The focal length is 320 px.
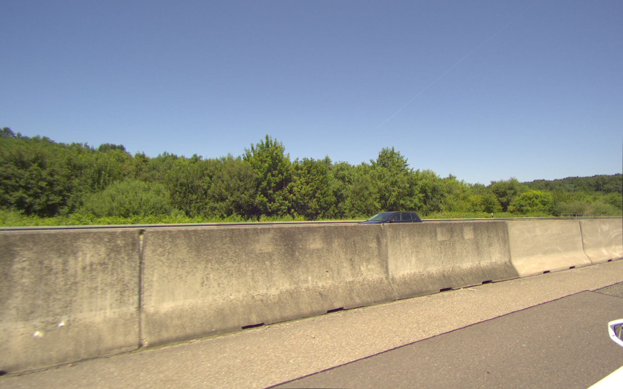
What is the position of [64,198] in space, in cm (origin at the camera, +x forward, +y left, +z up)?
(3278, 2563, -18)

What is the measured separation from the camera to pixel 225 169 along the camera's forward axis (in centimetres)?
4238

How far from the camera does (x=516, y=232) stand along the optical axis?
727 centimetres

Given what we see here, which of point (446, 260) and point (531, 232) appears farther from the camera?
point (531, 232)

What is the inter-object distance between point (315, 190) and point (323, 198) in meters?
1.62

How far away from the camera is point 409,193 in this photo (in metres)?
59.5

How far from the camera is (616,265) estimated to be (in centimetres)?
792

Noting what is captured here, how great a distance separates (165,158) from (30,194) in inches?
1387

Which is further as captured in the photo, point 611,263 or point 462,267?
point 611,263

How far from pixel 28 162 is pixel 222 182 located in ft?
62.3

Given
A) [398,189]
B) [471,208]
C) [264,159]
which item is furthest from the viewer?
[398,189]

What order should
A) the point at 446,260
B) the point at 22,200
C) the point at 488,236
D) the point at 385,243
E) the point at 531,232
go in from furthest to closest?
the point at 22,200
the point at 531,232
the point at 488,236
the point at 446,260
the point at 385,243

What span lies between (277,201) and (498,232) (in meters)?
34.1

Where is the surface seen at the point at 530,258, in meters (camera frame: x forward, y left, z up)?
(7.31, -4.94, -1.35)

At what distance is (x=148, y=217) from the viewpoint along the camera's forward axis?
22068mm

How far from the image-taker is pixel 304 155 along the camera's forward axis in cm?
4407

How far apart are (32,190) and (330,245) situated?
123 feet

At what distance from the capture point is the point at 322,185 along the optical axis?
143 ft

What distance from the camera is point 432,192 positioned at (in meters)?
59.7

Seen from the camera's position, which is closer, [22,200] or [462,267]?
[462,267]

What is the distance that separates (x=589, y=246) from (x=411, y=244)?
701 centimetres

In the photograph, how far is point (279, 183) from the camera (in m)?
42.2

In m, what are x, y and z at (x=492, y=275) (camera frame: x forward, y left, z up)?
(6.29, -3.51, -1.49)
